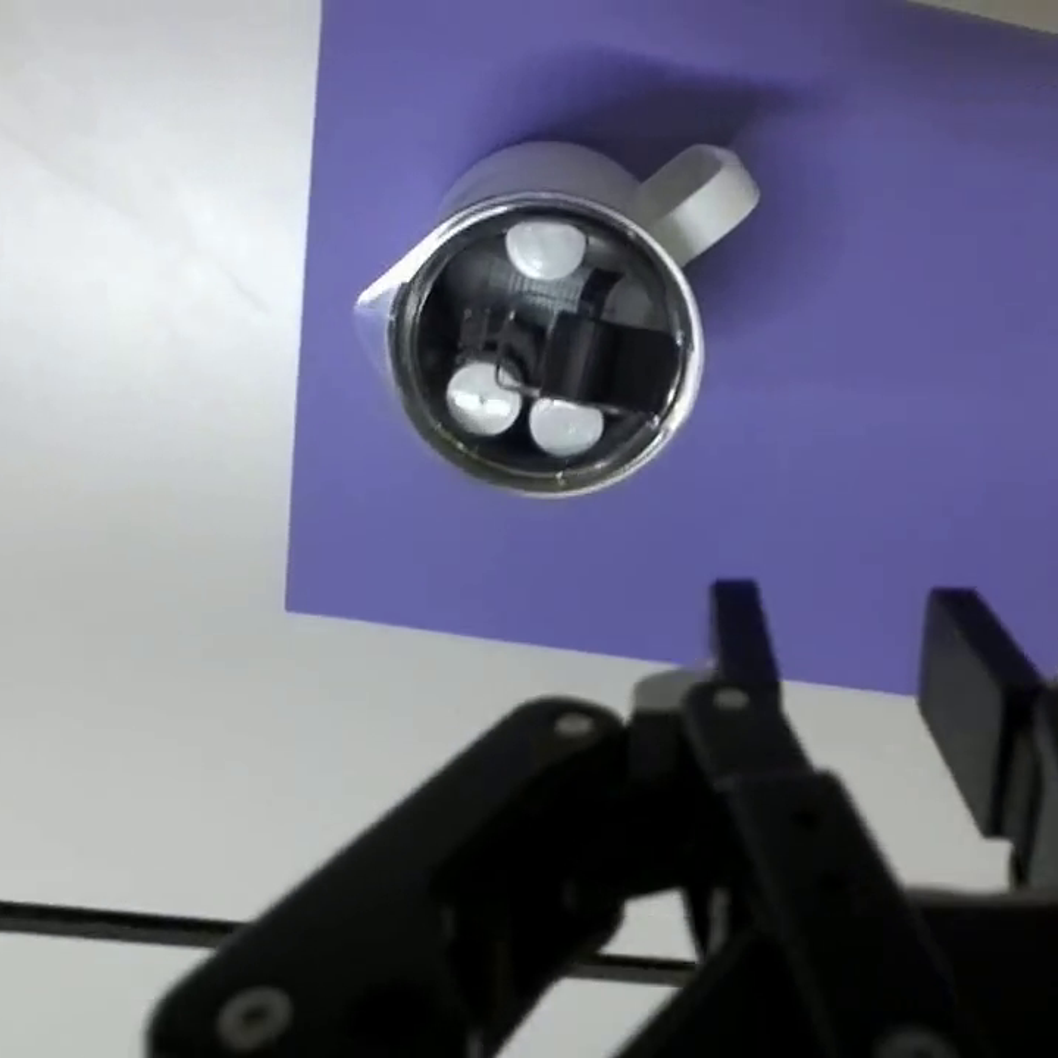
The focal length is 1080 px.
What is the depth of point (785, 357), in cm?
39.7
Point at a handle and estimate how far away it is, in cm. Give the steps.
Pixel: (697, 196)
Edges: (652, 235), (742, 163)
Apparent size = sqrt((742 - 652)^2 + (235 - 163)^2) = 115 px
True size: about 3.1 cm
Distance from the camera = focal length * true size / apparent size = 1080 * 3.1 / 115 = 29.1 cm
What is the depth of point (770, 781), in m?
0.103
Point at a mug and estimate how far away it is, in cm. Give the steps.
Pixel: (526, 321)
Edges: (404, 254), (705, 346)
Apparent size = sqrt((705 - 404)^2 + (346 - 254)^2) = 315 px
True size: about 8.2 cm
Distance from the camera = focal length * true size / apparent size = 1080 * 8.2 / 315 = 28.1 cm
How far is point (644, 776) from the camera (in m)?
0.121
